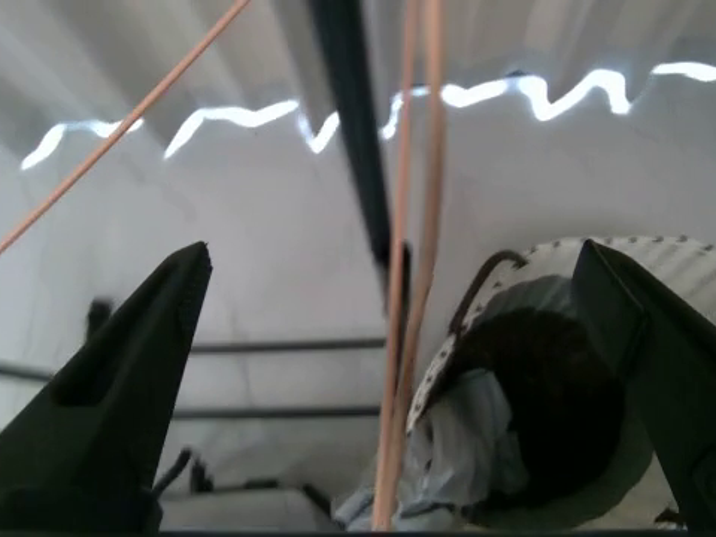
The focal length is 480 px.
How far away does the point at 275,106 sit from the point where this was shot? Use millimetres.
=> Approximately 1227 mm.
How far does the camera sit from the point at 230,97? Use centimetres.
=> Approximately 118.7 cm.
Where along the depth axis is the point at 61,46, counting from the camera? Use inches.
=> Approximately 40.1 in.
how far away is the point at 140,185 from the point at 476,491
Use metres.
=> Approximately 1.064 m.
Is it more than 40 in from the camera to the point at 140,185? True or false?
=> True.
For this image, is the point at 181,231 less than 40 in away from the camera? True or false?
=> False.
